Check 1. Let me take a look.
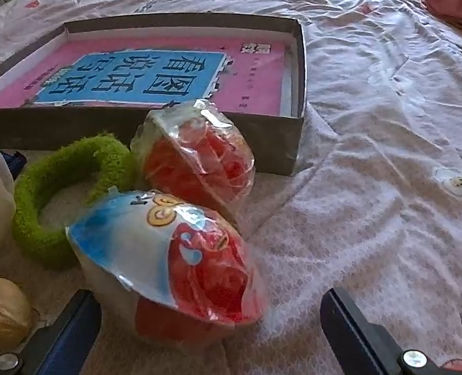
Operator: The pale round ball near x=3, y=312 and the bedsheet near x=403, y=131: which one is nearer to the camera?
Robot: the pale round ball
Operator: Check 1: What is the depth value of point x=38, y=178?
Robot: 15.2 cm
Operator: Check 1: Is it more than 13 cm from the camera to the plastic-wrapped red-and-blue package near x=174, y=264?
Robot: nope
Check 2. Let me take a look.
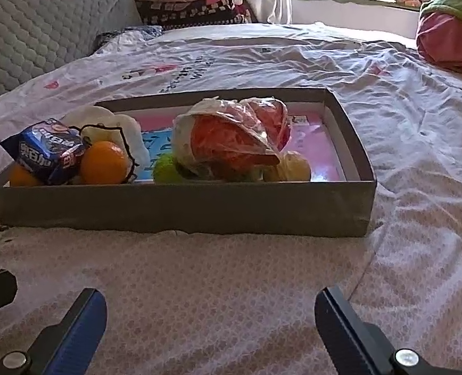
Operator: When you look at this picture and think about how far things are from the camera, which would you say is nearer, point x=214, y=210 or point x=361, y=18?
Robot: point x=214, y=210
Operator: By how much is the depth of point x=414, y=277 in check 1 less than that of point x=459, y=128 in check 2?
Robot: 19.8 cm
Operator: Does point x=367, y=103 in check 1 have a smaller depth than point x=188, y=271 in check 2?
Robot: nope
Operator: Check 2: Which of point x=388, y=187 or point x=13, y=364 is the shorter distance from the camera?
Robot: point x=13, y=364
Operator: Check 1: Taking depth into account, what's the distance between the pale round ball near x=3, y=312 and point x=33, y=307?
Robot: 2.0 cm
